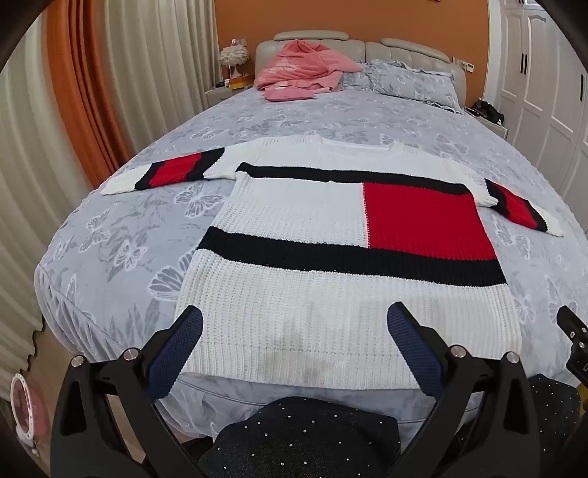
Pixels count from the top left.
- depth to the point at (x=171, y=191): 414 millimetres
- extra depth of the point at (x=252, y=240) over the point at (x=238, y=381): 115 millimetres
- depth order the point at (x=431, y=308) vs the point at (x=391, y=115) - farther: the point at (x=391, y=115)
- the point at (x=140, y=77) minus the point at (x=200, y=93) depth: -700 millimetres
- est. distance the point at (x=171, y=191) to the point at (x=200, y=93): 1864 millimetres
